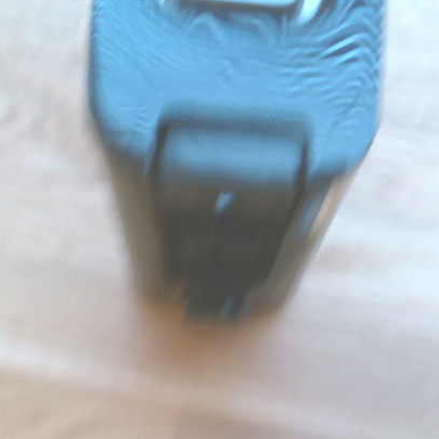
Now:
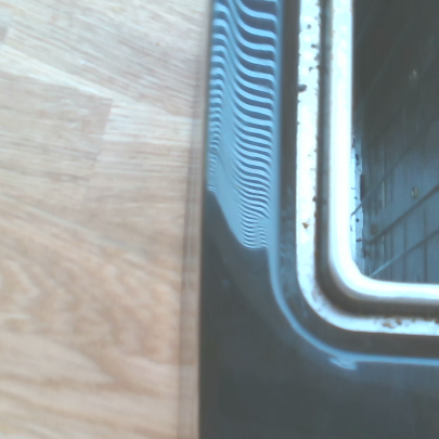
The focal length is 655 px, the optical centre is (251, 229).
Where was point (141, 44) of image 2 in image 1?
out of view
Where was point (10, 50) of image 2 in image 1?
out of view
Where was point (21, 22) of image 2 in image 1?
out of view
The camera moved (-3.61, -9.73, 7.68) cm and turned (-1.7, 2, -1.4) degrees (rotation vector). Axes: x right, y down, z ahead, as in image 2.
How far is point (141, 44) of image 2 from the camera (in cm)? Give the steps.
In image 1: out of view, so can't triangulate
Estimated depth ≈ 28.5 cm
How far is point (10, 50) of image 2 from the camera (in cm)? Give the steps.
In image 1: out of view, so can't triangulate
Estimated depth ≈ 27.7 cm
